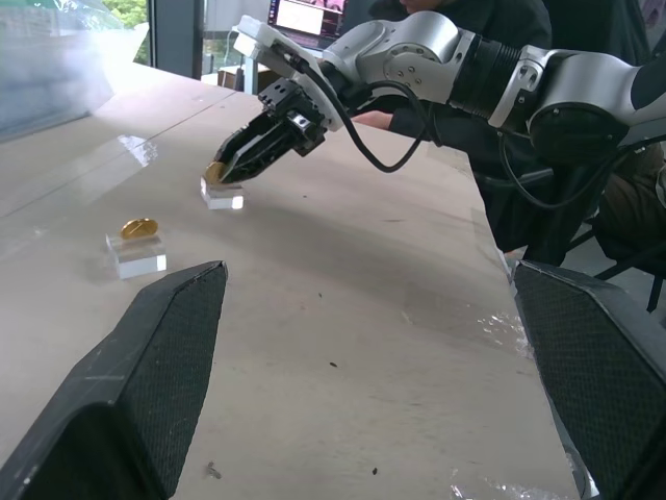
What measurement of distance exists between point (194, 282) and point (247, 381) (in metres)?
0.14

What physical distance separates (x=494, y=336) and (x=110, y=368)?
27.9cm

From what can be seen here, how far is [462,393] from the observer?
0.24 m

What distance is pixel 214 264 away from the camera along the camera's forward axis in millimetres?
97

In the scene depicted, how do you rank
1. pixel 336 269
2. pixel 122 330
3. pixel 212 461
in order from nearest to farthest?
pixel 122 330, pixel 212 461, pixel 336 269

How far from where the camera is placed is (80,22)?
1.345ft

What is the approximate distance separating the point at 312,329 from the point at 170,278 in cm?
17.8

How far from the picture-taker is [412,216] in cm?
42.6

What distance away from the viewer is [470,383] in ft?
0.82

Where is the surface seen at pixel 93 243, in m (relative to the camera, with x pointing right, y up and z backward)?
(-0.163, 0.003, -0.279)

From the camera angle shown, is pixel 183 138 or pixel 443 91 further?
pixel 183 138

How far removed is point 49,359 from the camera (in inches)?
7.83

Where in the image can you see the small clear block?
[224,196]

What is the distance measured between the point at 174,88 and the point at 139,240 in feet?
1.48

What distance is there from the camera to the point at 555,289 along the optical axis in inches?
3.31

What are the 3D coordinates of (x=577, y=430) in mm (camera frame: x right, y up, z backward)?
(44, -34, -76)

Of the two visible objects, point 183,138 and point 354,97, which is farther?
point 183,138

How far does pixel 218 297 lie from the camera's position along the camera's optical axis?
97 millimetres
